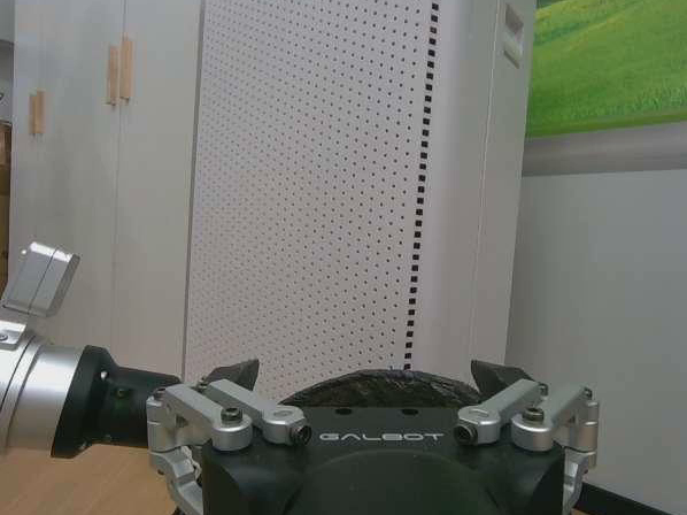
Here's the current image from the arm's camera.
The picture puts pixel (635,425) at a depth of 0.85 m.
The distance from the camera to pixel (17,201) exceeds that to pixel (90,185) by 0.33 m.
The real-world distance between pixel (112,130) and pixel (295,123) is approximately 0.81 m.
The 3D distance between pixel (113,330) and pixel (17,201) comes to 0.84 m.
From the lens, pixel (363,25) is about 0.62 m away.
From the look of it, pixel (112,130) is 1.26 m from the camera.
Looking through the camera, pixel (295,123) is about 0.70 m away.
